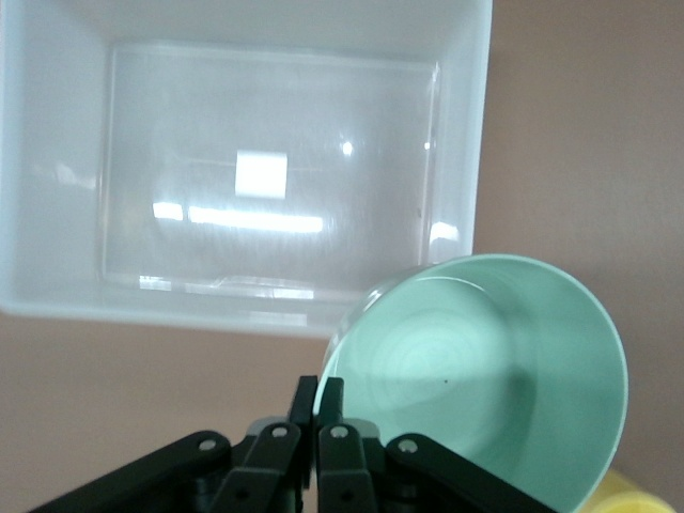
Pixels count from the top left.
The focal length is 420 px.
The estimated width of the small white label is 44 mm.
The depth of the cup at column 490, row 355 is 194 mm.
